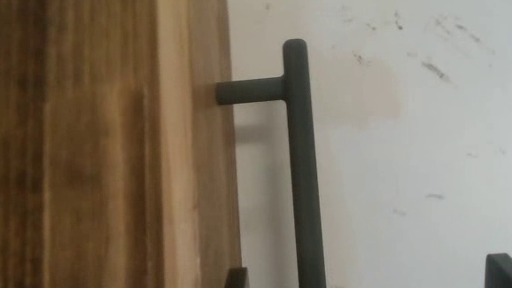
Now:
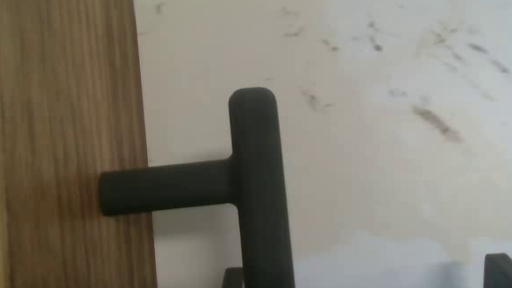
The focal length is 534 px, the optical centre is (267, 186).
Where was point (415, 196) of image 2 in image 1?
[422, 114]
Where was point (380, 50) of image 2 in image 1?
[401, 29]
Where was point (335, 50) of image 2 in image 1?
[374, 30]
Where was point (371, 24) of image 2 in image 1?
[396, 13]
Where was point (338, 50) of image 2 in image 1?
[376, 29]
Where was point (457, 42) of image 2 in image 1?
[448, 24]
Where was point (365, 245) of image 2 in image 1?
[391, 144]
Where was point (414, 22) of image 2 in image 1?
[422, 12]
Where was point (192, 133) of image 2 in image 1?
hidden
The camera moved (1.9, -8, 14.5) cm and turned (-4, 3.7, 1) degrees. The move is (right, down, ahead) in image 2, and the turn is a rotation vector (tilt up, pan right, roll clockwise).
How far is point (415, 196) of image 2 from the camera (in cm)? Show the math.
In image 1: (422, 114)
Lens distortion: small
With the camera's turn undone = (422, 114) rotated by (4, -3.7, -1) degrees = (385, 75)
Parallax in y = 75 - 196 = -121 px
Pixels from centre = 75 - 186 = -111 px
Depth = (focal length · move down - pixels from centre · move ahead) / parallax = (534 · (-8) - (-111) · 14.5) / (-121) = (-4272 - (-1609.5)) / (-121) = -2662.5 / (-121) = 22.0 cm
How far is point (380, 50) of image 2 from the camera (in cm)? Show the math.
In image 1: (401, 29)
Lens distortion: small
With the camera's turn undone = (401, 29) rotated by (4, -3.7, -1) degrees = (364, -12)
Parallax in y = -12 - 50 = -62 px
Pixels from centre = -12 - 186 = -198 px
Depth = (focal length · move down - pixels from centre · move ahead) / parallax = (534 · (-8) - (-198) · 14.5) / (-62) = (-4272 - (-2871)) / (-62) = -1401 / (-62) = 22.6 cm
